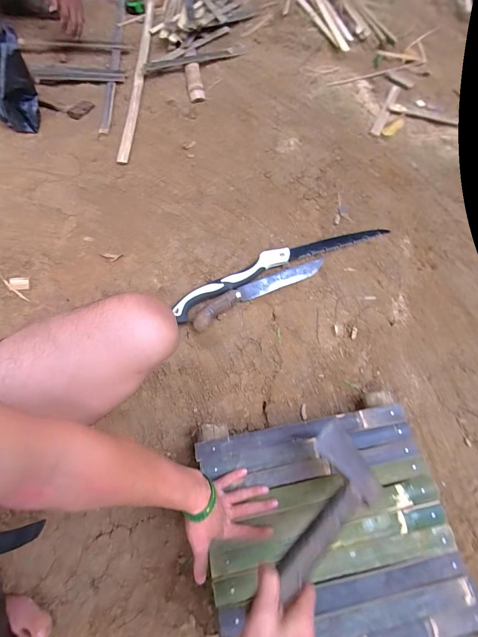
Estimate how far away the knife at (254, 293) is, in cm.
69.0
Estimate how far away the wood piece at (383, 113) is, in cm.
95.4
